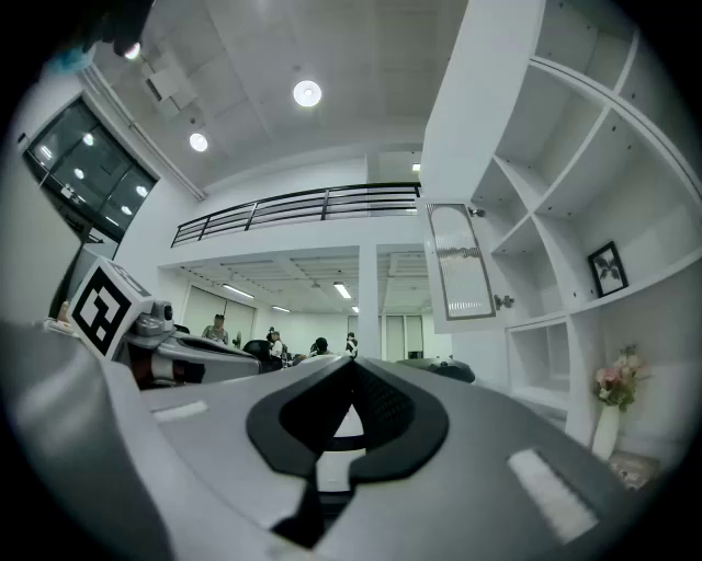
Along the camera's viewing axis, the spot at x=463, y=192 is 1125 mm out.
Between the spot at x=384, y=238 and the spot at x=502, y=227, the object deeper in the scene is the spot at x=384, y=238.
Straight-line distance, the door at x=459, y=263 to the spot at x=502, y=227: 351 mm.
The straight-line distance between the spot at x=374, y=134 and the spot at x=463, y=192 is 2827 mm.
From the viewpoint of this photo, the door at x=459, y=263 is 606 mm away.
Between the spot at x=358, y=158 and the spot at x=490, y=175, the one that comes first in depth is the spot at x=490, y=175.
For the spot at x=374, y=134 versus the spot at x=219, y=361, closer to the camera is the spot at x=219, y=361.
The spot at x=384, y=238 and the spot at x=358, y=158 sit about 2415 mm from each other.
